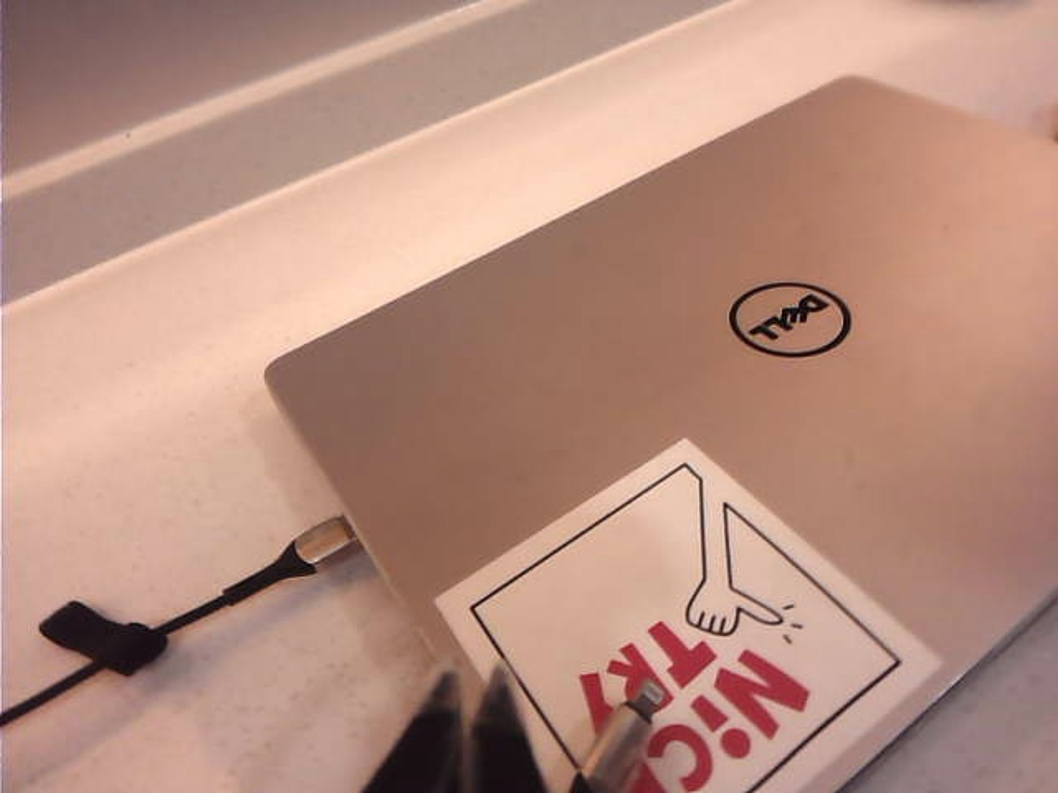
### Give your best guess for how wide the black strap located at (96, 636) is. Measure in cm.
Around 1.4 centimeters

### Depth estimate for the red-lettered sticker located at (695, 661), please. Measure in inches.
Around 7.3 inches

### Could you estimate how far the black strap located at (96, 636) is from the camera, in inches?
Around 9.2 inches

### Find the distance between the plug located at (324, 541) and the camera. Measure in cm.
Around 23.5 centimeters

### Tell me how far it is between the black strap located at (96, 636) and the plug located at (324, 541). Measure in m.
Around 0.075 meters

